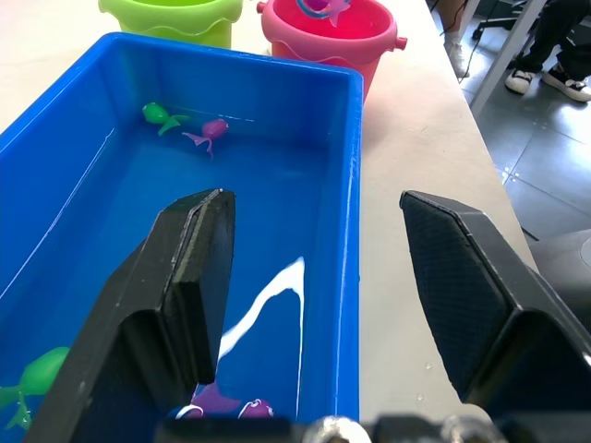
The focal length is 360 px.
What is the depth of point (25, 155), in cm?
20.1
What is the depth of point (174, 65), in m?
0.268
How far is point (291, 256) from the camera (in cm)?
23.2
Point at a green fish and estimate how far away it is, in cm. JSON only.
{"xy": [154, 114], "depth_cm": 28.5}
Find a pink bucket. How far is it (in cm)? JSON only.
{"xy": [349, 53], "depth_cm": 28.1}
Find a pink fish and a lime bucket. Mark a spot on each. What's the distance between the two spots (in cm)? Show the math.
Pink fish: at (216, 128), depth: about 28.6 cm
Lime bucket: at (201, 22), depth: about 29.2 cm
Offset across the image: about 8.9 cm
Depth offset = 29.2 - 28.6 = 0.6 cm
Straight-line distance = sqrt(offset across the image^2 + depth offset^2) = sqrt(8.9^2 + 0.6^2) = 8.9 cm
